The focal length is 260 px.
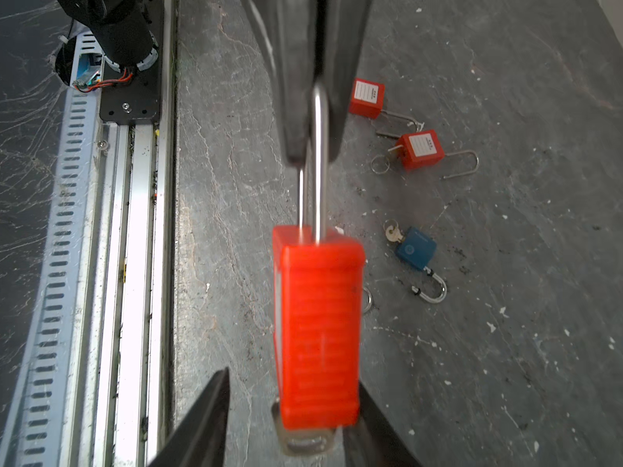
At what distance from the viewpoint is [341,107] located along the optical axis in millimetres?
69

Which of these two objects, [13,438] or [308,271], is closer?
[308,271]

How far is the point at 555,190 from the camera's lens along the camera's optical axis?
0.387m

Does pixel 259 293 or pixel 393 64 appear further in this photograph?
pixel 393 64

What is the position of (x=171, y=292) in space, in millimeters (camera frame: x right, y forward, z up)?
(-154, 274, -61)

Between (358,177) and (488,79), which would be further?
(488,79)

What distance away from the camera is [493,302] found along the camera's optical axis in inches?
13.04

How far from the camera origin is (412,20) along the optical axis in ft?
1.430

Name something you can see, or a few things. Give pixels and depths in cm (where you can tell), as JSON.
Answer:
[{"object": "key", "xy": [306, 443]}, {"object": "steel shackle", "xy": [318, 169], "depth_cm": 6.6}]

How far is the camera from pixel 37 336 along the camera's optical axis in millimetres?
238

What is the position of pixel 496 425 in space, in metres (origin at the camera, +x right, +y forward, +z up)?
(0.190, 0.296, -0.187)

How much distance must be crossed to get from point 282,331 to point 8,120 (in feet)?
1.496

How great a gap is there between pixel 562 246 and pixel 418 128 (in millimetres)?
225

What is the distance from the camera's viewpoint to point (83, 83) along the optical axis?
313 millimetres

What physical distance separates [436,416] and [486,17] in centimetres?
55.7

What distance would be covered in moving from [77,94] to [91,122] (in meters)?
0.045

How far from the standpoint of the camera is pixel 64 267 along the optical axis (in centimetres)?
25.8

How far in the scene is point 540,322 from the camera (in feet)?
1.096
